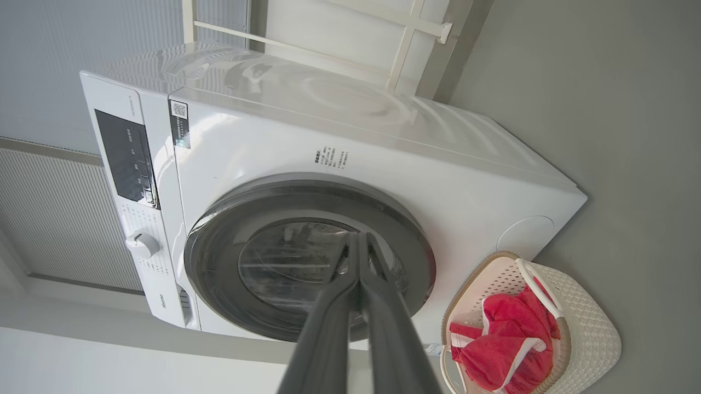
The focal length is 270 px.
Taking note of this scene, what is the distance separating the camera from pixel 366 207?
404 millimetres

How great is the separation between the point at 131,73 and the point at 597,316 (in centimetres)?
76.5

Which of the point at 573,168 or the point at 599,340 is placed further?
the point at 573,168

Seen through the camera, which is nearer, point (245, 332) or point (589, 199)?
point (589, 199)

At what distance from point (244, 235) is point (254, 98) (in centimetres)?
22.0

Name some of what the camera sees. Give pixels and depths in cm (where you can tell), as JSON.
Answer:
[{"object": "control panel", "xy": [129, 158], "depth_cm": 40.8}, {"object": "cream basket", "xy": [591, 329], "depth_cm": 34.8}, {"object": "red clothes", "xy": [504, 350]}, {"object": "white washing machine", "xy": [384, 158], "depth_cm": 40.6}]

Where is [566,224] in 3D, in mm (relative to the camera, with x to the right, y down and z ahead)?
(414, 10, 501)

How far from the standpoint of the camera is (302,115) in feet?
1.379

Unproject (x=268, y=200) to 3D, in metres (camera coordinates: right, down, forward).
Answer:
(-0.118, -0.027, 0.393)

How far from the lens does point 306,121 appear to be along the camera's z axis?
407mm

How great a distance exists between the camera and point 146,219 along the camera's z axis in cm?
46.9

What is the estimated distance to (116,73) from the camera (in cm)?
37.2

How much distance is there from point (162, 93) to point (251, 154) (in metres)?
0.137

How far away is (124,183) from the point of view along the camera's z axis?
430 millimetres

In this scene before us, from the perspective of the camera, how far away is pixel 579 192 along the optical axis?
44.7 centimetres

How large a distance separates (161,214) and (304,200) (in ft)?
0.880

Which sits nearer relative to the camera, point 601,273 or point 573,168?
point 601,273

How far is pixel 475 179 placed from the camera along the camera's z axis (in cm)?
42.0
